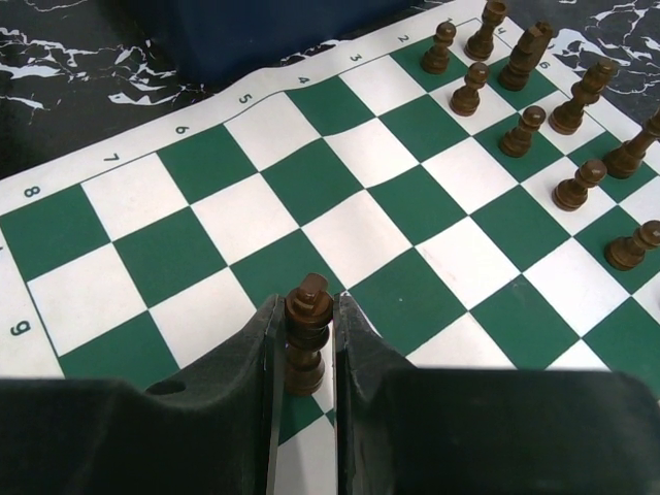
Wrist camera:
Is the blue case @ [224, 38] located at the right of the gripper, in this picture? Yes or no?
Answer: no
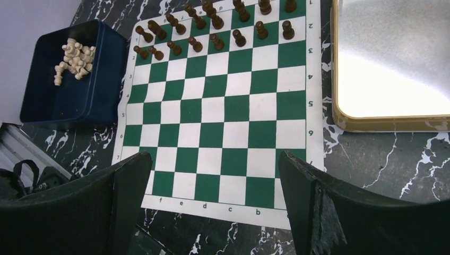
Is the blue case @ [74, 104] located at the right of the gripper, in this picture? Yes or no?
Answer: no
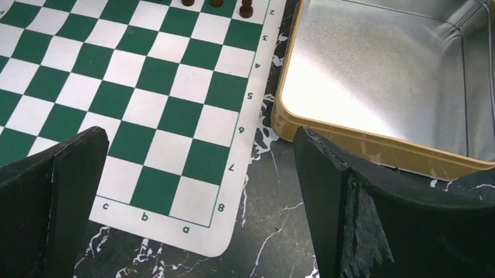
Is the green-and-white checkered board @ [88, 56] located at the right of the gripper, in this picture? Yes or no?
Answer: no
